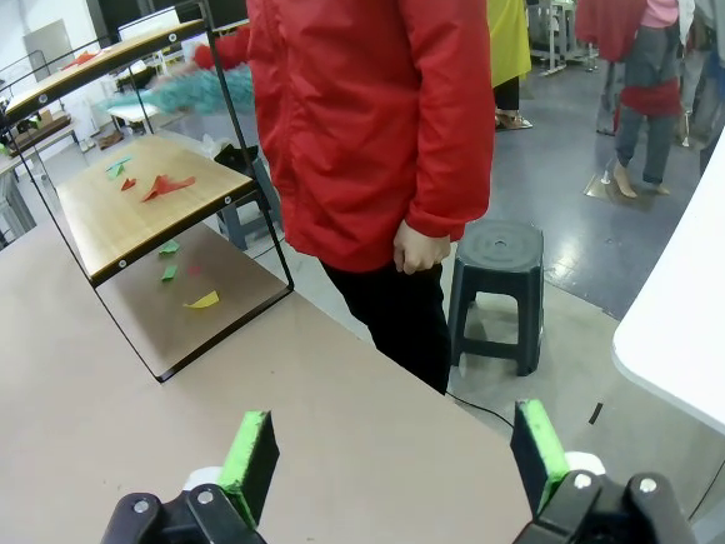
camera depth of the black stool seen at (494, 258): 127 cm.
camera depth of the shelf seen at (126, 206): 49 cm.
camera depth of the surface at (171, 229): 43 cm.
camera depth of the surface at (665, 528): 7 cm.
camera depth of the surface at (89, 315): 62 cm.
